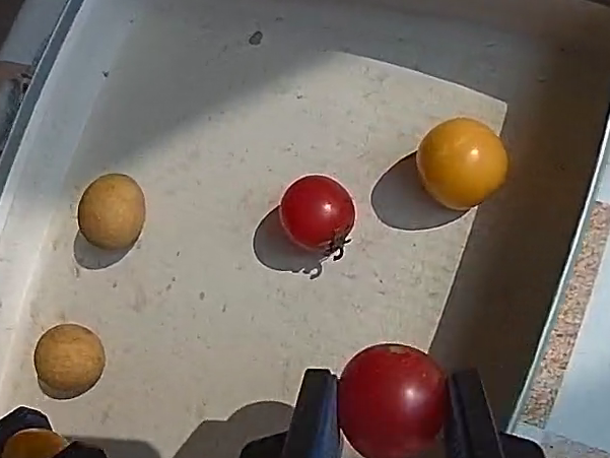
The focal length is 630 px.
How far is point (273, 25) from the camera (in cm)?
22.0
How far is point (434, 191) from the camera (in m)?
0.170
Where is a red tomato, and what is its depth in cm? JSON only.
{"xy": [394, 389], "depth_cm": 11.4}
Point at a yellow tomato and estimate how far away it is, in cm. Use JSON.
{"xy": [462, 159], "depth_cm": 16.4}
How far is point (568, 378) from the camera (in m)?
0.166
